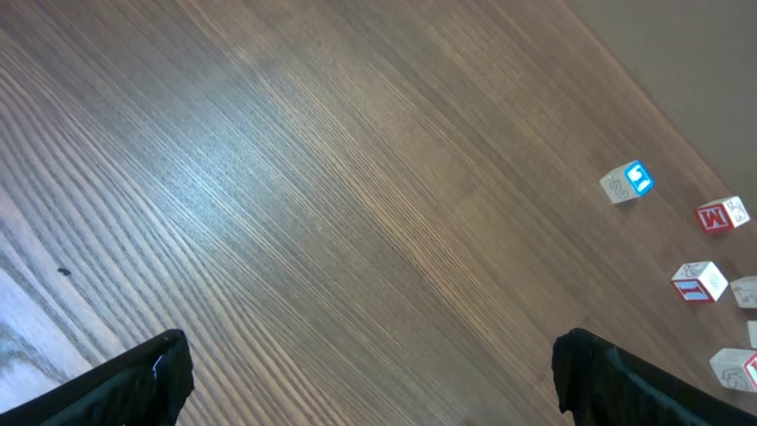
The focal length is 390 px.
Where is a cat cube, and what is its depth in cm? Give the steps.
Position in the image: (722, 214)
Endpoints: (715, 200), (728, 230)
Apparent span = √((728 - 715)² + (230 - 200)²) = 33 px
True span ≈ 3.6 cm
Depth = focal length × true span / apparent span = 390 × 3.6 / 33 = 42.5 cm
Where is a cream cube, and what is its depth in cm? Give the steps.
Position in the image: (735, 361)
Endpoints: (733, 349), (733, 388)
Apparent span = 388 - 349 = 39 px
True span ≈ 3.9 cm
Depth = focal length × true span / apparent span = 390 × 3.9 / 39 = 39.0 cm
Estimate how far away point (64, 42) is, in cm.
28.9
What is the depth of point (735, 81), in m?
0.40
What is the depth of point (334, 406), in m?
0.28
